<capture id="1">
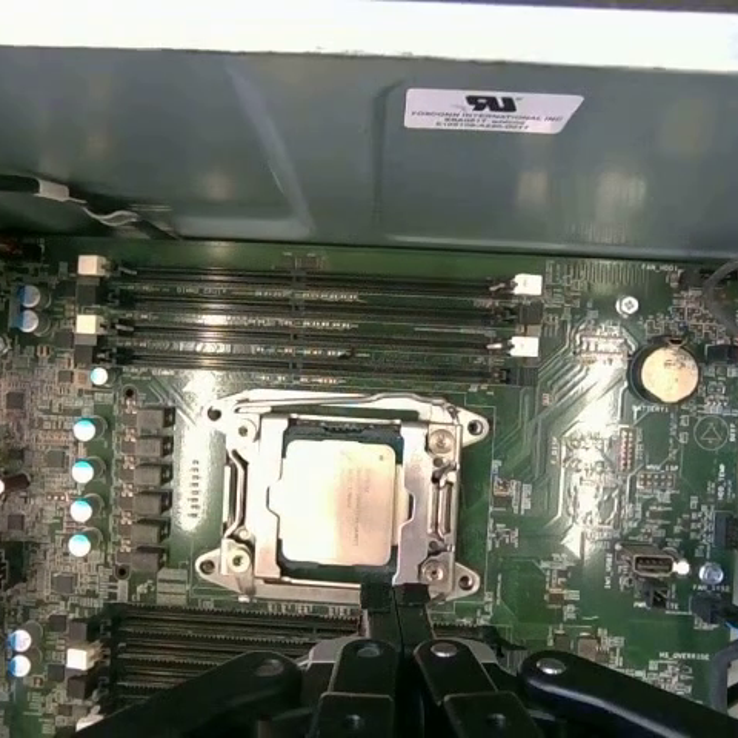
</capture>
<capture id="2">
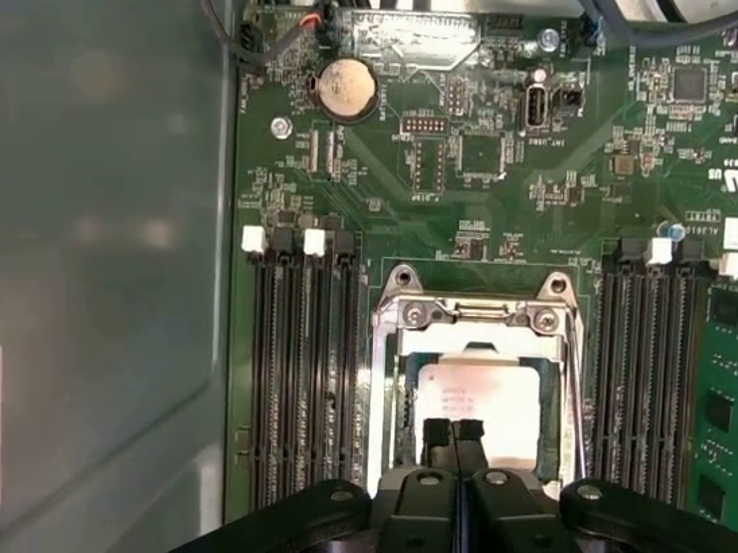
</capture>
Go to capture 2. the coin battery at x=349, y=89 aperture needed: 0.02 metres
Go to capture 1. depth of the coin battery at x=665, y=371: 0.21 metres
